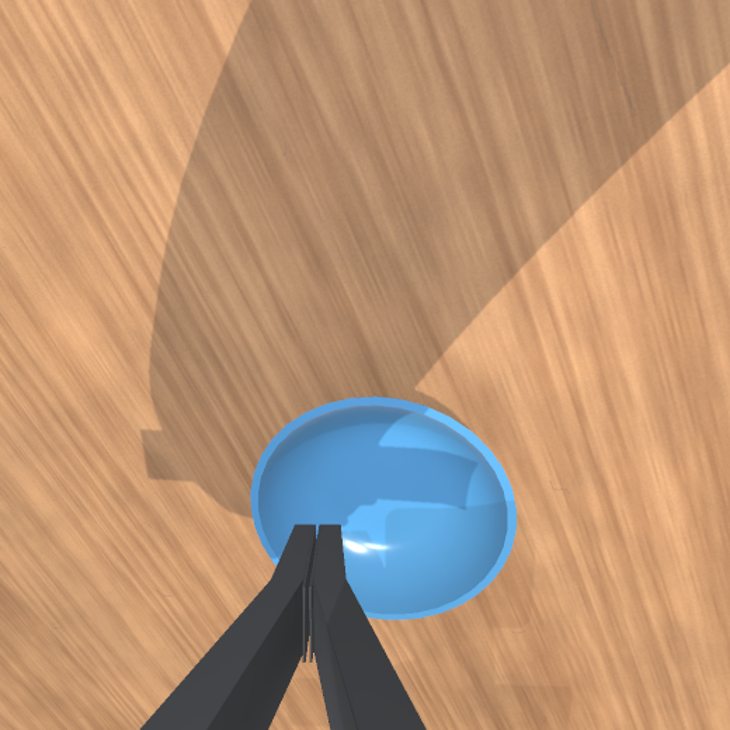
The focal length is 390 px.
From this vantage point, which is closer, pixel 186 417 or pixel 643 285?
pixel 643 285

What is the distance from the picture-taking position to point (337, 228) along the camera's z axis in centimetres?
13.7

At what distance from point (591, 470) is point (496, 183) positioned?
0.376 ft

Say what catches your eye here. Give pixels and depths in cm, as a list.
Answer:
- bowl (390, 501): 16.4 cm

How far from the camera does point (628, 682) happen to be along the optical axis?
0.184 m

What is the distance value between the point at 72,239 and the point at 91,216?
13 mm

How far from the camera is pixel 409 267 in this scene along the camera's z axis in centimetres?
13.8

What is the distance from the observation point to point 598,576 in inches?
6.60

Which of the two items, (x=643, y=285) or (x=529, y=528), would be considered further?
(x=529, y=528)

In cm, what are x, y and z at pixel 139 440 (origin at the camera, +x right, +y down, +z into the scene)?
(-10.4, 3.4, 17.6)

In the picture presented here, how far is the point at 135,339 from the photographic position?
0.160m

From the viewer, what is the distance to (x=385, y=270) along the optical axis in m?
0.139

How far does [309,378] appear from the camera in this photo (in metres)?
0.156

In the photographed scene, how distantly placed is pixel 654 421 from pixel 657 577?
0.074 meters

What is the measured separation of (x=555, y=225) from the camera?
128mm

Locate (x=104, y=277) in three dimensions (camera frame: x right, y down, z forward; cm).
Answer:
(-10.4, -3.5, 15.3)

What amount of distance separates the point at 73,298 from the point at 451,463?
168mm
